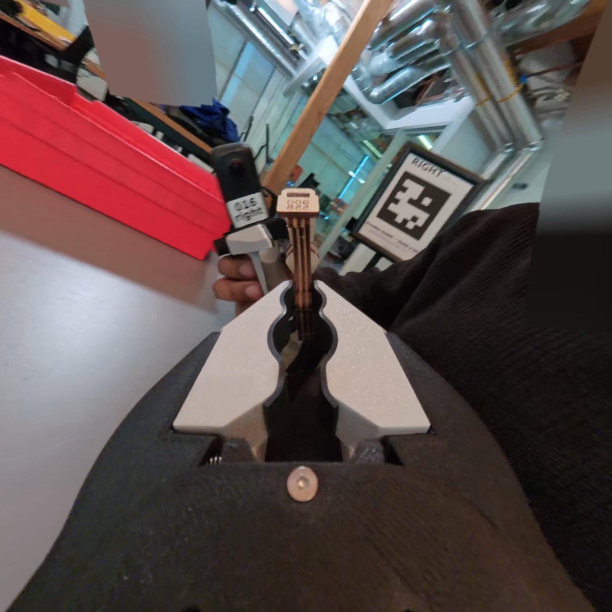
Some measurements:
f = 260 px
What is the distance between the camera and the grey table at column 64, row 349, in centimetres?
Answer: 17.8 cm
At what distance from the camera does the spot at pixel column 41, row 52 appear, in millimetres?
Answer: 2508 mm
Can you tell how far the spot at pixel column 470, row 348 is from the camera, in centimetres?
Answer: 22.3 cm
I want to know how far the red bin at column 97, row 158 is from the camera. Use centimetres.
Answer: 31.7 cm
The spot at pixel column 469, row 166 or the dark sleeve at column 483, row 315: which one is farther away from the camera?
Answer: The spot at pixel column 469, row 166
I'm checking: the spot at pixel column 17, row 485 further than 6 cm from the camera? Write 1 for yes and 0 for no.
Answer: 1
